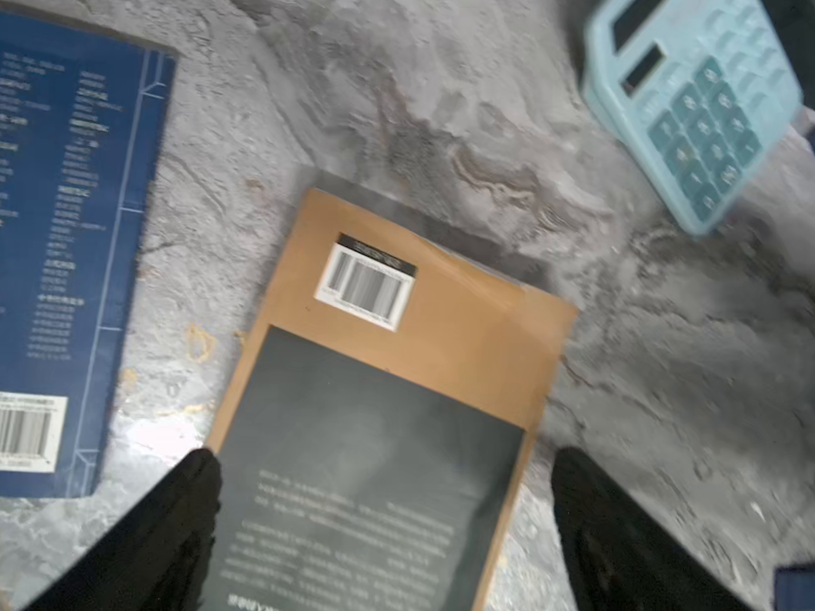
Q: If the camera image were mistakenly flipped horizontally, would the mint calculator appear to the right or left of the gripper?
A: left
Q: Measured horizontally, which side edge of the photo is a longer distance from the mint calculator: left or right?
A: left
